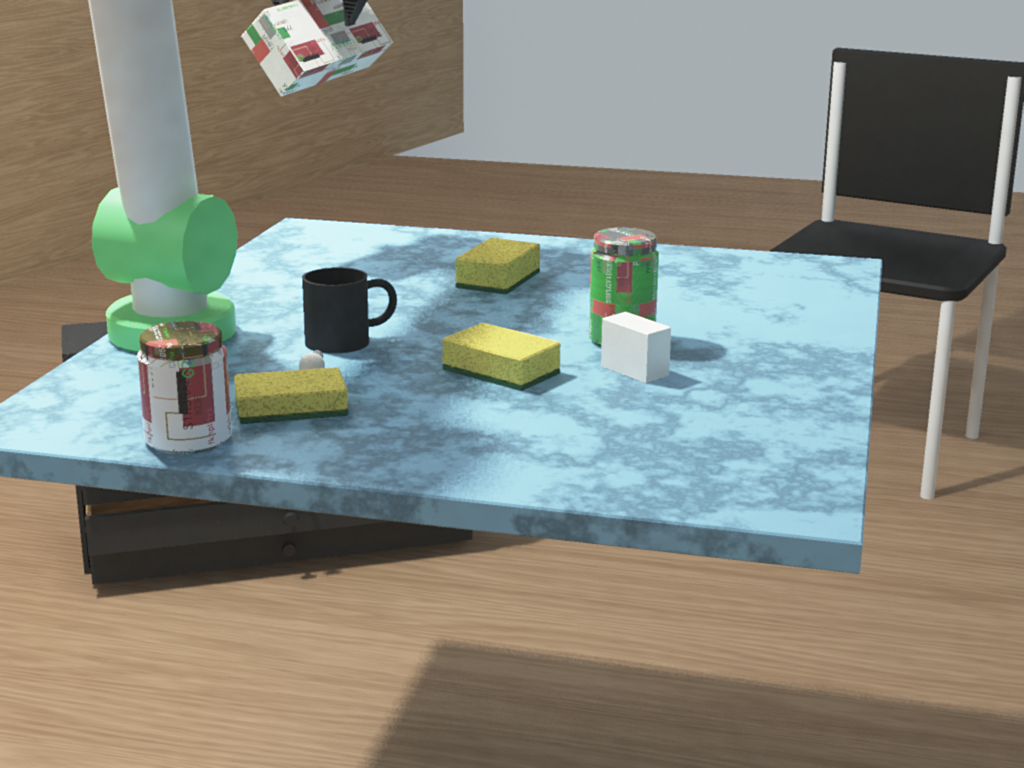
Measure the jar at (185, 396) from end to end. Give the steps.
True span ≈ 12.7 cm
Opposite edges: (179, 321), (190, 453)
Apparent span = √((190 − 179)² + (453 − 321)²) = 132 px
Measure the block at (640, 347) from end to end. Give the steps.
True span ≈ 7.5 cm
Opposite edges: (602, 346), (669, 348)
Apparent span = √((669 − 602)² + (348 − 346)²) = 67 px
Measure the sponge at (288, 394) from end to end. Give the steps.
True span ≈ 11.0 cm
Opposite edges: (235, 399), (347, 390)
Apparent span = √((347 − 235)² + (399 − 390)²) = 112 px
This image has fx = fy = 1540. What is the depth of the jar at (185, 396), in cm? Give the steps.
Distance = focal length × true span ÷ apparent span = 1540 × 12.7 ÷ 132 = 148.2 cm
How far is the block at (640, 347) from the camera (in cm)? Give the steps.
Distance = focal length × true span ÷ apparent span = 1540 × 7.5 ÷ 67 = 172.4 cm
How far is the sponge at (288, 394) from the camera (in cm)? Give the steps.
Distance = focal length × true span ÷ apparent span = 1540 × 11.0 ÷ 112 = 151.2 cm
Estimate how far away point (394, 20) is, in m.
6.177
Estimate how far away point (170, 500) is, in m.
2.923
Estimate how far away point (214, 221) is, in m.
1.710
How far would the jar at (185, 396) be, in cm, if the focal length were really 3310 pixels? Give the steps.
Distance = focal length × true span ÷ apparent span = 3310 × 12.7 ÷ 132 = 318.5 cm
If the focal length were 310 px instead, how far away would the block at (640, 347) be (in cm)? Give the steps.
Distance = focal length × true span ÷ apparent span = 310 × 7.5 ÷ 67 = 34.7 cm
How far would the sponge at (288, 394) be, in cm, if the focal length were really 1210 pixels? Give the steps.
Distance = focal length × true span ÷ apparent span = 1210 × 11.0 ÷ 112 = 118.8 cm
